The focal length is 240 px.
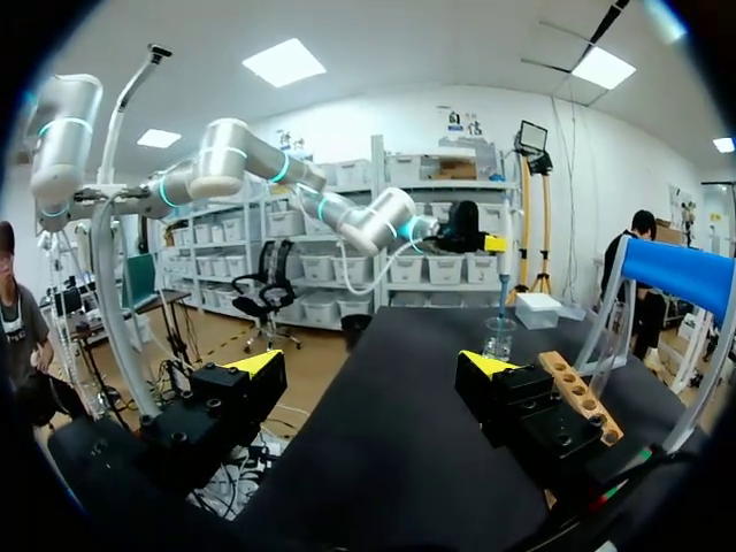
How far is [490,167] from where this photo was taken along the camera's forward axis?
6.806 ft

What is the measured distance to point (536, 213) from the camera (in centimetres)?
199.8

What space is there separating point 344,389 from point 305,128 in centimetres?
293.2

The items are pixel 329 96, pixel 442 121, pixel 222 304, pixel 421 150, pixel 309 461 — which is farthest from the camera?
pixel 222 304

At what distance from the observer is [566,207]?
6.233 ft

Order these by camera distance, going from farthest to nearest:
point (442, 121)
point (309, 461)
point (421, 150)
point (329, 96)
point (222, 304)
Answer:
1. point (222, 304)
2. point (329, 96)
3. point (442, 121)
4. point (421, 150)
5. point (309, 461)

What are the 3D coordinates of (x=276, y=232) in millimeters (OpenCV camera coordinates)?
(-915, -343, 2164)

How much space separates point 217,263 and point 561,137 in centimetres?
426.9

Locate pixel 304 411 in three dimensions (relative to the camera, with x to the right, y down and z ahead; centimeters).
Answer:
(-40.7, 84.2, 121.9)

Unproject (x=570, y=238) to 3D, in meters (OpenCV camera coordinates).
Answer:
(2.114, -0.324, 1.936)

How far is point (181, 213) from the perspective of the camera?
266.0 cm

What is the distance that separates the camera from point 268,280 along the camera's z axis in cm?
203.1

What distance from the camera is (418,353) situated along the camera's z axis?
49.8cm

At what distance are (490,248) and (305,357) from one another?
5.988 feet

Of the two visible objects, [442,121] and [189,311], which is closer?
[442,121]

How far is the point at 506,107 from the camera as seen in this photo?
189.8 cm

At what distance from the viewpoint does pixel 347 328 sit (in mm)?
1941

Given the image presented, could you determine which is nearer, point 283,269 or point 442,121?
point 283,269

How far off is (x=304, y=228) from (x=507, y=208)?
6.779 ft

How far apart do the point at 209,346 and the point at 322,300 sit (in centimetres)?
125.7

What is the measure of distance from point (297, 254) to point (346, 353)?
41.53 inches

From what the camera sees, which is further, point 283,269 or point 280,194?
point 280,194

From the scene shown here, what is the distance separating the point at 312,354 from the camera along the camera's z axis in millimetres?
1902
